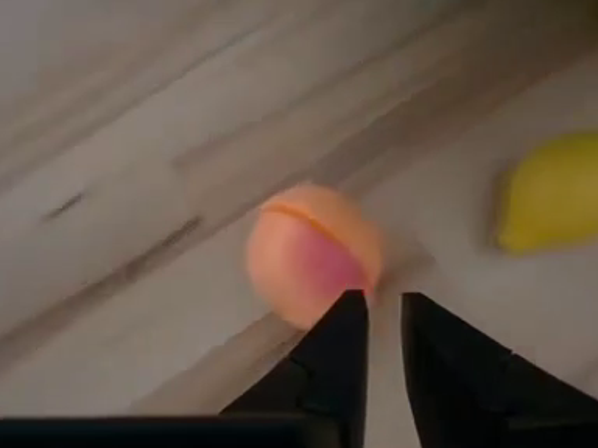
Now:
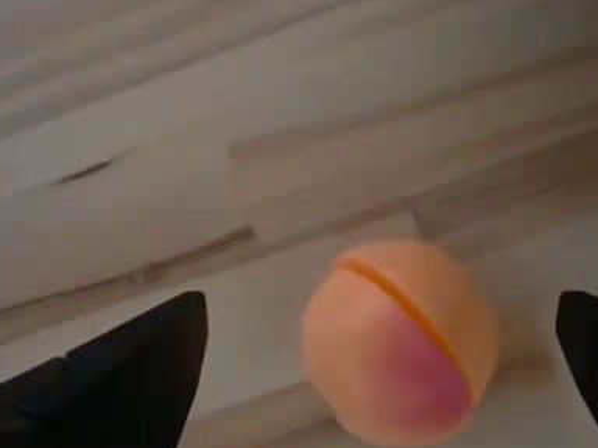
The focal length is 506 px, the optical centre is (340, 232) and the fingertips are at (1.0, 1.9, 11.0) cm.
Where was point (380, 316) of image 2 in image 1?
[292, 234]
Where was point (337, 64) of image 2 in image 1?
[236, 84]
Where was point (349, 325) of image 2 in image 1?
[275, 247]
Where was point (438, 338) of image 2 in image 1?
[332, 237]
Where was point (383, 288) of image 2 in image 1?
[291, 216]
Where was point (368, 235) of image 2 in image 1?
[283, 200]
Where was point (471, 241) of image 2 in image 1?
[356, 185]
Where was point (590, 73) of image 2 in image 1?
[414, 51]
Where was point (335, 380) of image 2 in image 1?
[277, 290]
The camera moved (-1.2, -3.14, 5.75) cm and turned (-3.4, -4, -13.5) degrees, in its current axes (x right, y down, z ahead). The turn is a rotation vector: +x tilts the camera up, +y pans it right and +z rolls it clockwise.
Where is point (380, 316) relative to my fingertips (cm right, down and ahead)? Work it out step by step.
In image 1: (292, 234)
Lens distortion: small
Without the rotation = (292, 234) rotated by (3.4, 4, 13.5) degrees = (331, 197)
Shift in y = 197 - 316 = -119 px
Pixels from centre = 197 - 232 = -35 px
Depth = (focal length * move down - pixels from centre * move ahead) / shift = (506 * (-3.14) - (-35) * 5.75) / (-119) = (-1588.84 - (-201.25)) / (-119) = -1387.59 / (-119) = 11.7 cm
Right of the camera = (x - centre x) * depth / focal length = (380 - 340) * 11.7 / 506 = 0.9 cm
Down from the camera = (y - centre y) * depth / focal length = (316 - 232) * 11.7 / 506 = 1.9 cm
From the fingertips = (right, down, depth) - fingertips = (0.9, 1.9, 11.7) - (1.0, 1.9, 11.0) = (-0.1, 0.0, 0.7) cm
Between the fingers? maybe
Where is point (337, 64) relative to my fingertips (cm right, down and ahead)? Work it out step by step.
In image 1: (236, 84)
Lens distortion: small
Without the rotation = (236, 84) rotated by (3.4, 4, 13.5) degrees = (311, 36)
Shift in y = 36 - 64 = -28 px
Pixels from centre = 36 - 232 = -196 px
Depth = (focal length * move down - pixels from centre * move ahead) / shift = (506 * (-3.14) - (-196) * 5.75) / (-28) = (-1588.84 - (-1127)) / (-28) = -461.84 / (-28) = 16.5 cm
Right of the camera = (x - centre x) * depth / focal length = (337 - 340) * 16.5 / 506 = -0.1 cm
Down from the camera = (y - centre y) * depth / focal length = (64 - 232) * 16.5 / 506 = -5.5 cm
From the fingertips = (right, down, depth) - fingertips = (-0.1, -5.5, 16.5) - (1.0, 1.9, 11.0) = (-1.1, -7.4, 5.5) cm
Between the fingers? no
